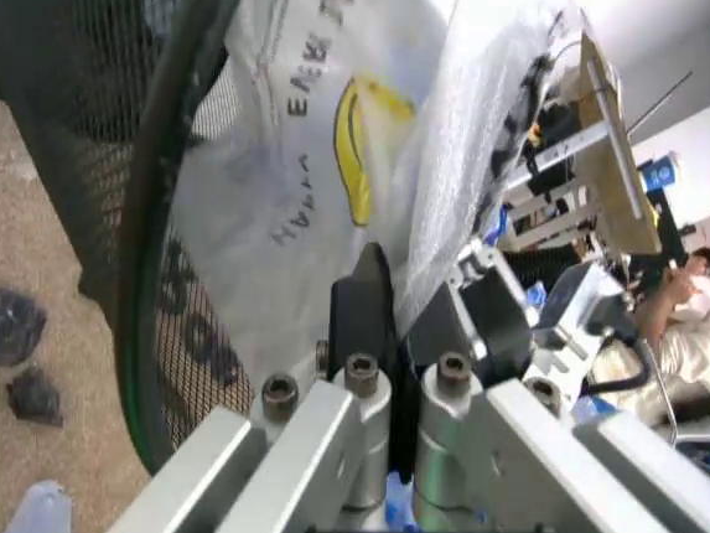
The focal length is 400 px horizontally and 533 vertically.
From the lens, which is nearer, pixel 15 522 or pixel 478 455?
pixel 478 455

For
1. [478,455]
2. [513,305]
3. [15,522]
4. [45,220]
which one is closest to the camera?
[478,455]

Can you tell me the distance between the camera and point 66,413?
0.433 m

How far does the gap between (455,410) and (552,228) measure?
279.8 cm

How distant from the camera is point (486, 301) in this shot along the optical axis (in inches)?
9.32

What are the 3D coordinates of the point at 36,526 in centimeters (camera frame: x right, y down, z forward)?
(-30.5, 18.7, 38.1)

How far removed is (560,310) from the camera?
254mm

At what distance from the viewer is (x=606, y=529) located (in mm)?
52

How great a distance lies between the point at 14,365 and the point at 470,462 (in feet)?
1.626

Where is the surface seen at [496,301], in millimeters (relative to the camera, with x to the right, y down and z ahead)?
(82, 15, 234)

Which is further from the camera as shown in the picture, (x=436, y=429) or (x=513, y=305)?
(x=513, y=305)

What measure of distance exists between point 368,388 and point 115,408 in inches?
19.39

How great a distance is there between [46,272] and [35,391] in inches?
3.98

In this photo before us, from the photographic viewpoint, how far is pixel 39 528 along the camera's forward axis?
381mm

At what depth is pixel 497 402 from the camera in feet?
0.234

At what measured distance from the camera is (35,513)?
384mm

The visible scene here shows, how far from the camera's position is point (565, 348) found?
0.245 m
